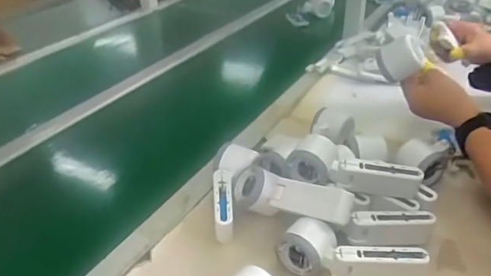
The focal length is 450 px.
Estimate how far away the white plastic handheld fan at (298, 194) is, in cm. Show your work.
Opposite edges: (235, 183), (350, 215)
True span: about 15.0 cm
Span in the image = sqrt((350 - 235)^2 + (215 - 183)^2) = 119 px
Distance = focal length * true span / span in the image = 450 * 15.0 / 119 = 56.7 cm
